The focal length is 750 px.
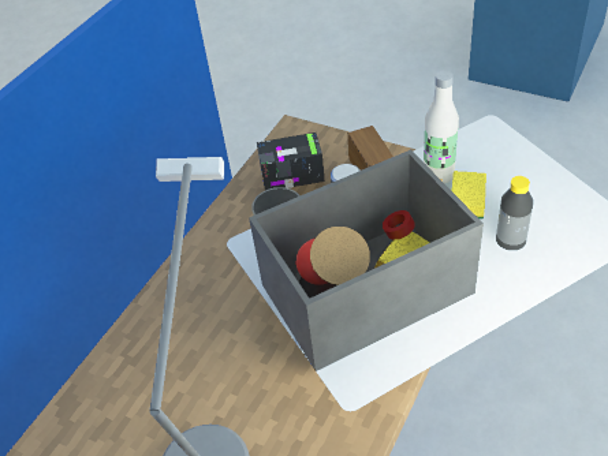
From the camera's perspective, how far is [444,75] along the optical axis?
4.242ft

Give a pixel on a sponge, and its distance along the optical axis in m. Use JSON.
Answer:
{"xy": [470, 190], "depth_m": 1.380}

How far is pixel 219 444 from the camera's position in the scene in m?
1.094

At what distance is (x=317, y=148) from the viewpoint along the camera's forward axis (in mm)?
1434

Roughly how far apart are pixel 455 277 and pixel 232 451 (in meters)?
0.432

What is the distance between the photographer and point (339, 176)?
1285mm

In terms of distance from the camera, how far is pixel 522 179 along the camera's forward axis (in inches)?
48.55

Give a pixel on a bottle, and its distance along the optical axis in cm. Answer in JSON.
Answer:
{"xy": [514, 215], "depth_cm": 125.1}

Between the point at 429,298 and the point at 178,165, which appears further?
the point at 429,298

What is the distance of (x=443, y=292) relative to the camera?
121.0cm

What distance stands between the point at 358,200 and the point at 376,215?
0.064 metres

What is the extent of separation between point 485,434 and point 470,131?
0.897 metres

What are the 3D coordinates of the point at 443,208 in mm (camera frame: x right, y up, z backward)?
(225, 32, -1220)

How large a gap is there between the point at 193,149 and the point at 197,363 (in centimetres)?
63.2

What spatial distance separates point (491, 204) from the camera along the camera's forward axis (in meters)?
1.395

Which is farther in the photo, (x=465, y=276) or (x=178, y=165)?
(x=465, y=276)

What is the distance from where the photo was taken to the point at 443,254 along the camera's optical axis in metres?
1.139

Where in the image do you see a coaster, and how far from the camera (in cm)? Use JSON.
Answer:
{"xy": [339, 254], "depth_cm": 116.0}

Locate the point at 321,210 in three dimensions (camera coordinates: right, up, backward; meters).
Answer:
(0.030, 0.028, -1.244)
